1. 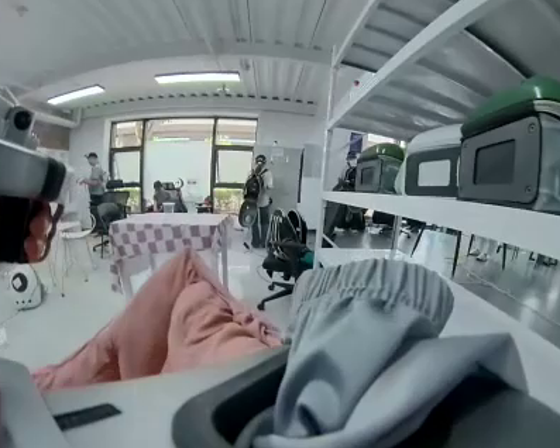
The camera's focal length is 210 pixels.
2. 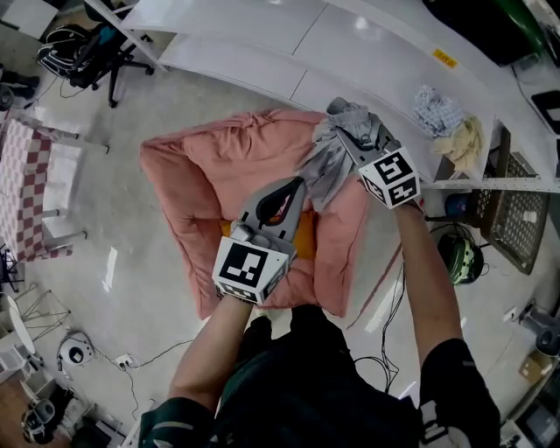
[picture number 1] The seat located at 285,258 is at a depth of 160.5 cm.
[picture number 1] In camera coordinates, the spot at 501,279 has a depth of 160.9 cm.
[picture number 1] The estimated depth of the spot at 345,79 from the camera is 258.0 cm.
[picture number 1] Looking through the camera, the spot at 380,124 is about 103.5 cm away.
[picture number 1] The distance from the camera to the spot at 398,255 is 122.7 cm.
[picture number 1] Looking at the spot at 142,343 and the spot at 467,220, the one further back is the spot at 142,343.
